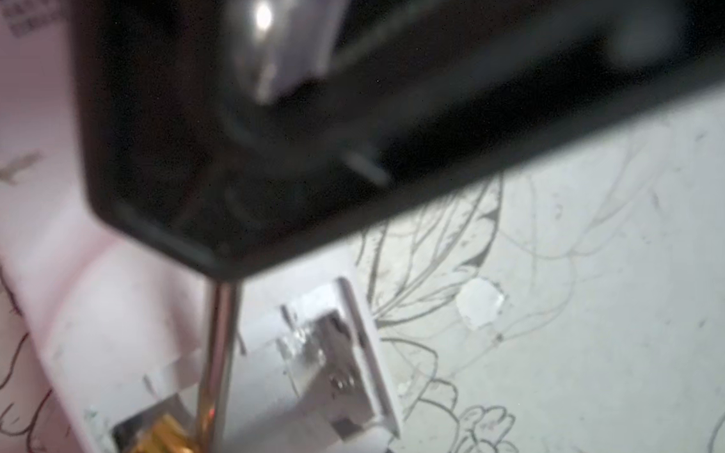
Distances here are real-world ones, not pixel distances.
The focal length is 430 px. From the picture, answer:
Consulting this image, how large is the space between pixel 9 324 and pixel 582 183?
0.132 metres

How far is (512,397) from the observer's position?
0.403 ft

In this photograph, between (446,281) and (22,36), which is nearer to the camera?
(22,36)

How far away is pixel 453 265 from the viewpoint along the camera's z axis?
110 mm

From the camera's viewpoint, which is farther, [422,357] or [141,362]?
[422,357]

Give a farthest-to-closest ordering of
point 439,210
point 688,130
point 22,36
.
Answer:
point 688,130, point 439,210, point 22,36

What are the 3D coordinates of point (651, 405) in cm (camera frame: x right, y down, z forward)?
(7.2, 4.4, 14.0)

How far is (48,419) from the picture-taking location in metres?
0.078

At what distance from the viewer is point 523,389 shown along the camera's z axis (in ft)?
0.405

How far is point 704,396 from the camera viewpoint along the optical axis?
14.6 centimetres

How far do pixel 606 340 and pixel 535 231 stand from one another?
0.116 ft

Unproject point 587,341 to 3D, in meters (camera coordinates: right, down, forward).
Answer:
(0.053, 0.027, 0.128)

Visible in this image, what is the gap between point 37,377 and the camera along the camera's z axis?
7.6 cm

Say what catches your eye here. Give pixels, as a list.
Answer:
- screwdriver [219, 357]
- remote [62, 317]

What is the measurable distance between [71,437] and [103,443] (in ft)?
0.092

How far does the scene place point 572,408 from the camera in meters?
0.130

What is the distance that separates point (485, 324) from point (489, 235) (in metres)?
0.020

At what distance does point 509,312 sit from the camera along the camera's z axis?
118 millimetres
